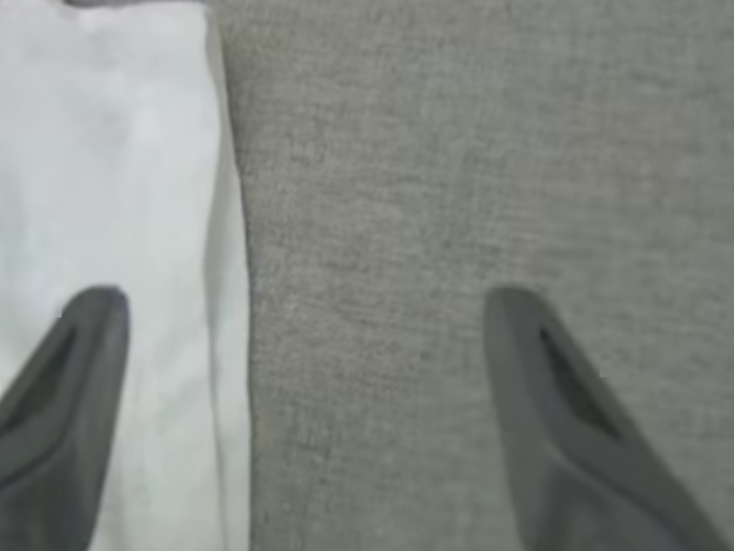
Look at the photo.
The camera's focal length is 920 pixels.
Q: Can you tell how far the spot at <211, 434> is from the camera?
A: 15.1 cm
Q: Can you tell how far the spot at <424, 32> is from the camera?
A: 19.0 cm
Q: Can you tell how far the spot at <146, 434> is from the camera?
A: 15.1 cm
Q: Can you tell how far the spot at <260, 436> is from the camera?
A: 15.5 cm
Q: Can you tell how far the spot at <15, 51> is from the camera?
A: 17.9 cm
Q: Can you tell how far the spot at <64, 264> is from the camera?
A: 16.2 cm
